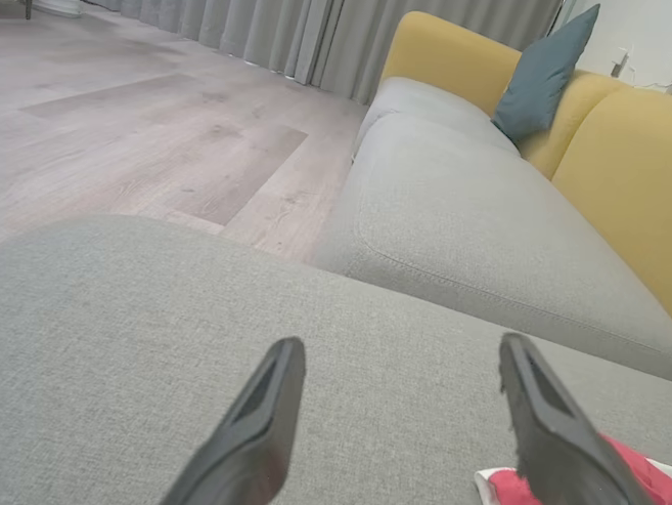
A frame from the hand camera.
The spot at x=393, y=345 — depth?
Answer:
1.2 ft
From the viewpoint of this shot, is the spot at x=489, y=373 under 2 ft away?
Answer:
Yes
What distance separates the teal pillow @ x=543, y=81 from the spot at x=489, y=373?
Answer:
5.4 ft
